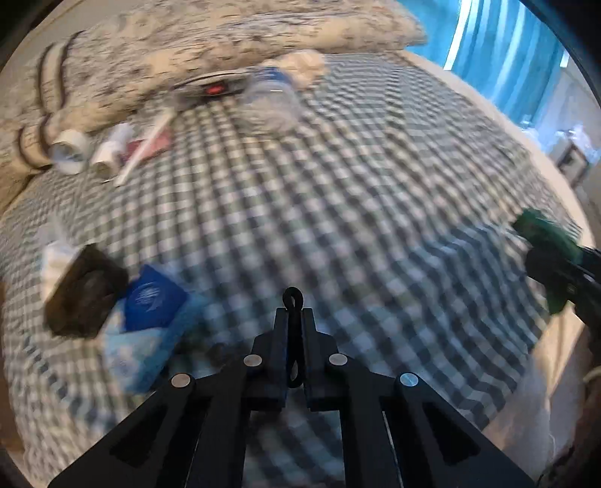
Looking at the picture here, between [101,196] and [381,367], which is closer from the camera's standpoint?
[381,367]

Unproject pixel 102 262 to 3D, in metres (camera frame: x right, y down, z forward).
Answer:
(-0.121, 0.004, 0.111)

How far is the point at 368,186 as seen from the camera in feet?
0.550

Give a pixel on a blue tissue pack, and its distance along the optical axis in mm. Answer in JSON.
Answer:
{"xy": [150, 300], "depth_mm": 113}

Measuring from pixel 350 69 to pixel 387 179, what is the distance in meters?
0.273

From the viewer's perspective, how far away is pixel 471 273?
0.132 meters

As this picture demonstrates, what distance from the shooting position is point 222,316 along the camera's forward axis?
13.2 cm

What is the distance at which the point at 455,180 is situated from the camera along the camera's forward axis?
17.3 cm

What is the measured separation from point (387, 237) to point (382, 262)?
0.76 inches

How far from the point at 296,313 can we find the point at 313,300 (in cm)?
1.6

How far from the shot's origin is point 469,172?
0.181 metres

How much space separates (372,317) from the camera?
12.4 cm

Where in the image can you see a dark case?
(83, 293)

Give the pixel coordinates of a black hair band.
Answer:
[293,300]

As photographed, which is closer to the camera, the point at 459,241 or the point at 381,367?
the point at 381,367

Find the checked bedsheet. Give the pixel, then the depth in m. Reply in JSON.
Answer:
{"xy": [338, 188], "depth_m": 0.167}

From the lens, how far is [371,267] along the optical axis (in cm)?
13.7

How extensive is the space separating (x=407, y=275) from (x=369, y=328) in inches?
1.69

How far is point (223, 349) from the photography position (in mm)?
122

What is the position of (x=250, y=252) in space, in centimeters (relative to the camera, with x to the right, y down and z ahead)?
(-2.7, -0.3, 14.8)

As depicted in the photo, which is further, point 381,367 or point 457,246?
point 457,246
